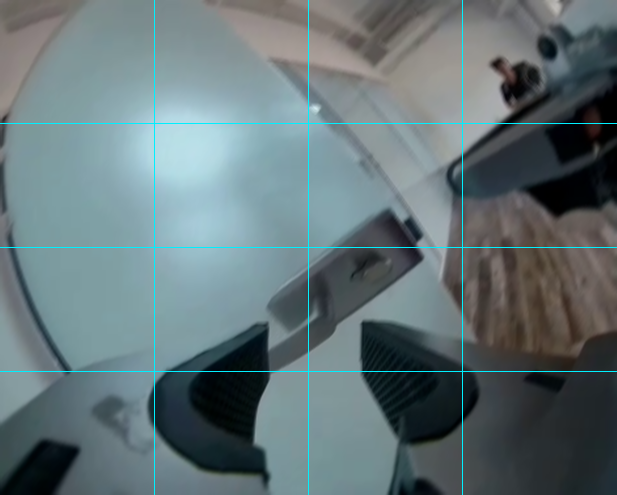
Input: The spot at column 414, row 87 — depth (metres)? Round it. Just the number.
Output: 3.0
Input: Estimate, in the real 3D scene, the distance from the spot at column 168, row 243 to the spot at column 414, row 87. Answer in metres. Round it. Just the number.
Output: 4.9
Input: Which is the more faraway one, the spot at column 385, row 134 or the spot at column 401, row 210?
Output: spot at column 385, row 134
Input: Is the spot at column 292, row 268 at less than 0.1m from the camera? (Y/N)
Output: N
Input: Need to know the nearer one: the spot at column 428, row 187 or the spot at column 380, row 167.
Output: spot at column 380, row 167
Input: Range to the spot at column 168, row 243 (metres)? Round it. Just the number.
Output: 0.2
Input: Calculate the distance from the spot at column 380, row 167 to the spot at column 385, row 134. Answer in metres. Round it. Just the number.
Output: 0.7
